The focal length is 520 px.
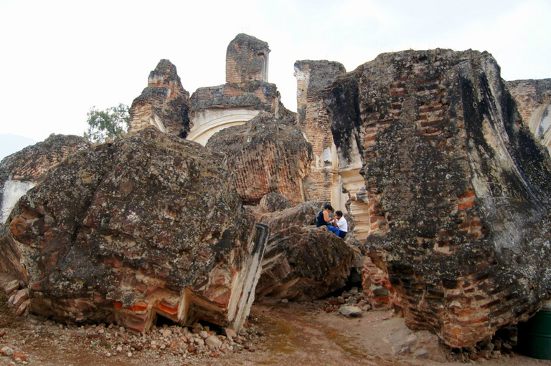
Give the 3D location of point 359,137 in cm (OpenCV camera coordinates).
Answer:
(118, -64, 734)

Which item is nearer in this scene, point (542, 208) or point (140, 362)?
point (140, 362)

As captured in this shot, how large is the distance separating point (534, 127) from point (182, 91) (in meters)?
11.8

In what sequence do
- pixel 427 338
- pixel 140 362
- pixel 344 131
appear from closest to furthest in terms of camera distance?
pixel 140 362, pixel 427 338, pixel 344 131

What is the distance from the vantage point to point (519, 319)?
452 centimetres

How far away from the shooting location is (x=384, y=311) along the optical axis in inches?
251

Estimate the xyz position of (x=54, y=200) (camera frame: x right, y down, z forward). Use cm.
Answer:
(-196, 15, 458)

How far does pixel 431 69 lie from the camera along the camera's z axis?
5.12 m

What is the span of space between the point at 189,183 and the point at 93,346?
62.1 inches

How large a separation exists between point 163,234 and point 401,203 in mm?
2180

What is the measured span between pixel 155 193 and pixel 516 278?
3.16m

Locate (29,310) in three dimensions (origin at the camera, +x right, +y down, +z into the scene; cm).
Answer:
(-215, 111, 450)

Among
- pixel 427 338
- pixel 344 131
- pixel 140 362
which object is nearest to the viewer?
pixel 140 362

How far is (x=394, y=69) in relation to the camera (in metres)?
5.26

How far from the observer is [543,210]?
4.95 m

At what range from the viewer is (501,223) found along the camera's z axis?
4.55 metres

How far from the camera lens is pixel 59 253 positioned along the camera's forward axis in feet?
14.4

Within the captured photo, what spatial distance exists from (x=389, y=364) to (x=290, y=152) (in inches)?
318

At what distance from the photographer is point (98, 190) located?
452 cm

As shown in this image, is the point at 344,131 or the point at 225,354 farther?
the point at 344,131

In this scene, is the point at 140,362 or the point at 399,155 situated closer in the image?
the point at 140,362

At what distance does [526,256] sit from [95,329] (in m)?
3.76

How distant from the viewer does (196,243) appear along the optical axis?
447 centimetres
